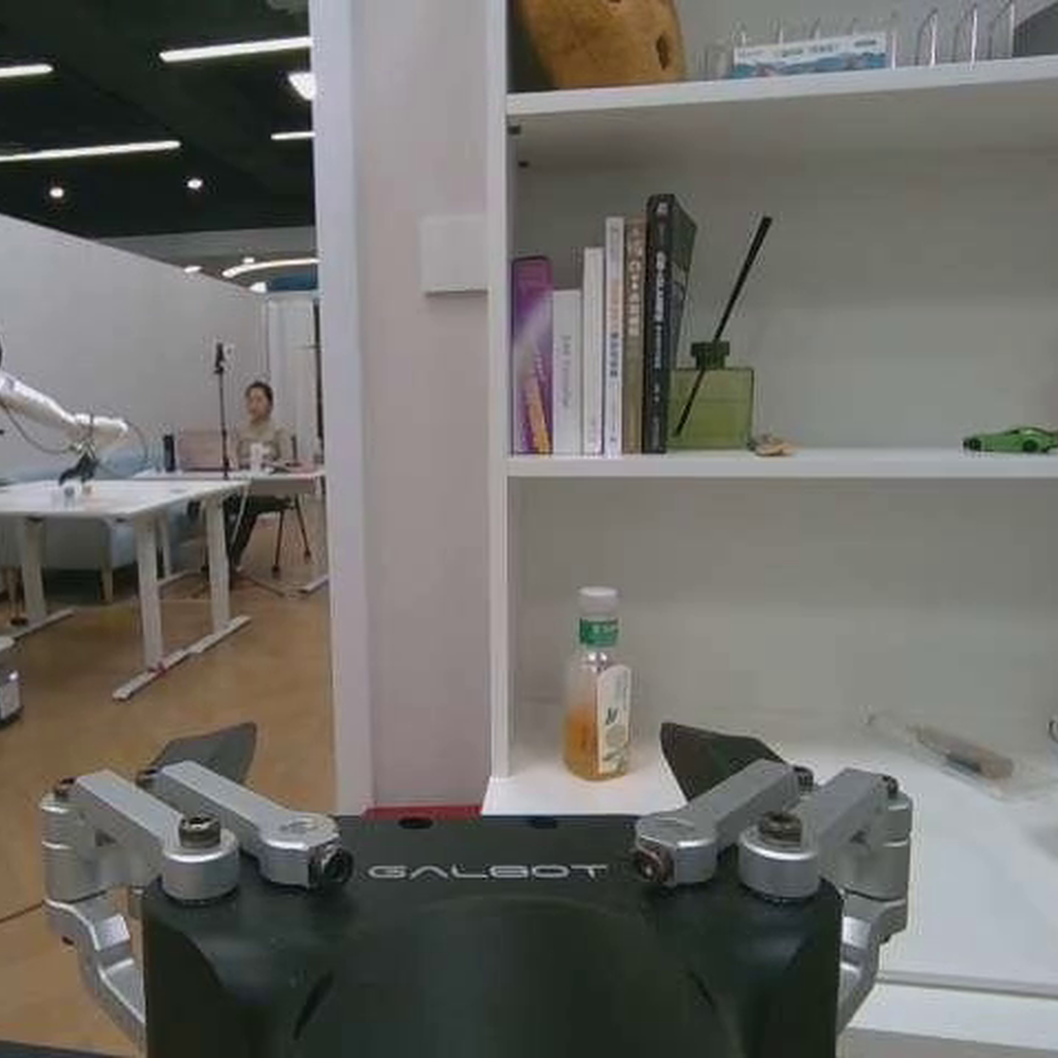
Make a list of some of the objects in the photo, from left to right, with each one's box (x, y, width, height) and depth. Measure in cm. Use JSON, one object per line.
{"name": "book", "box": [511, 258, 42, 196], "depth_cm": 89.9}
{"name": "book", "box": [551, 291, 31, 165], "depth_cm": 89.5}
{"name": "plastic juice bottle", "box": [564, 586, 66, 194], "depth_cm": 90.2}
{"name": "book", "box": [580, 247, 24, 209], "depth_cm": 90.2}
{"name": "book", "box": [604, 216, 22, 240], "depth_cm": 86.8}
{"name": "book", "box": [622, 214, 26, 240], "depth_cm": 89.5}
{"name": "book", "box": [644, 194, 53, 260], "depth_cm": 86.5}
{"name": "green glass diffuser bottle", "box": [668, 342, 86, 108], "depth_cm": 93.9}
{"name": "book", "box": [730, 31, 165, 48], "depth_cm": 81.6}

